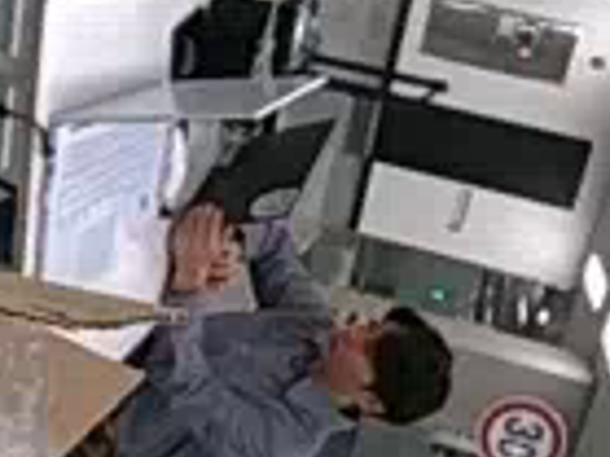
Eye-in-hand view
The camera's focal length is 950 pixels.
Question: Tell me the distance between the camera and the spot at pixel x=559, y=72.
A) 18.26 m
B) 9.87 m
Answer: B

Question: What's the range from the camera to the spot at pixel x=177, y=6?
A) 2.73 m
B) 1.38 m
Answer: B

Question: Tell me the distance between the camera and the spot at pixel x=581, y=142.
A) 9.95 m
B) 47.13 m
C) 21.65 m
D) 4.57 m
Answer: A

Question: Please verify whether the lens is less than 7.3 m from the spot at pixel x=476, y=41.
A) Yes
B) No
Answer: B

Question: distance from the spot at pixel x=177, y=6 to the spot at pixel x=559, y=72?
A) 13.48 m
B) 9.01 m
C) 20.16 m
Answer: B

